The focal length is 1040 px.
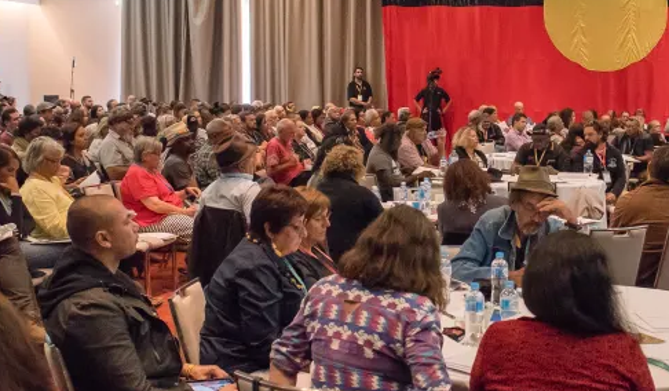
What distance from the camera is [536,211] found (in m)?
4.41

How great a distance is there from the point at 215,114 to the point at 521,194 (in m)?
8.73

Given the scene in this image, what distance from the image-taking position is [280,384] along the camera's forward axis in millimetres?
2691

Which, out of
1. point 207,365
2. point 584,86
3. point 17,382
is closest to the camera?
point 17,382

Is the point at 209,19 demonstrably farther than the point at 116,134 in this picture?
Yes

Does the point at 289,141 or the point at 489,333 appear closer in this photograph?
the point at 489,333

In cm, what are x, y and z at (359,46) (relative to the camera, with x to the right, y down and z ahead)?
(47, -269, 1864)

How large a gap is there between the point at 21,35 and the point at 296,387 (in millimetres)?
17830

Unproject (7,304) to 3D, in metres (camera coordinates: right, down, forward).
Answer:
(-0.57, 0.19, 1.91)

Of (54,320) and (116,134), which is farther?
(116,134)

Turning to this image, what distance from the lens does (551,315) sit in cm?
251

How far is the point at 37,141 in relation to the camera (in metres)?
6.23

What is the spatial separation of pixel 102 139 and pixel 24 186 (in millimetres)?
3454

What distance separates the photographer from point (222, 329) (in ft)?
11.8

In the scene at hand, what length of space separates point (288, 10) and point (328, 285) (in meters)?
16.3

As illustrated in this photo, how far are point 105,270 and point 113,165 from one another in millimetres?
6024

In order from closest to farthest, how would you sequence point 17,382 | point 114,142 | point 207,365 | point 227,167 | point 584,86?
1. point 17,382
2. point 207,365
3. point 227,167
4. point 114,142
5. point 584,86

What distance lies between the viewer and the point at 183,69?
19.3 metres

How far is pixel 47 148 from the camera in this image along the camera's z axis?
20.1ft

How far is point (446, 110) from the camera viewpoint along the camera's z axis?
1857 cm

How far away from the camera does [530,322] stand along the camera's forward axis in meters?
2.59

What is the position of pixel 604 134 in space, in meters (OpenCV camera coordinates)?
(3.02, -0.68, 11.32)

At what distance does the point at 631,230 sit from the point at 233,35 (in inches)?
585
